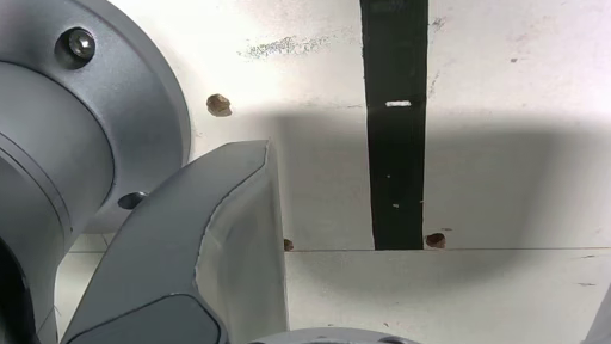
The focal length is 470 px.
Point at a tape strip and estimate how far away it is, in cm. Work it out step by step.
Location: (392, 81)
Edges: (364, 75), (426, 75)
Span in pixels = 426 − 364 = 62 px
Real span ≈ 2.0 cm
Distance = focal length × real span / span in pixels = 470 × 2.0 / 62 = 15.2 cm
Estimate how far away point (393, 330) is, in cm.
23.1
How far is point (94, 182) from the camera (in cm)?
15.4
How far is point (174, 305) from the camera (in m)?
0.073
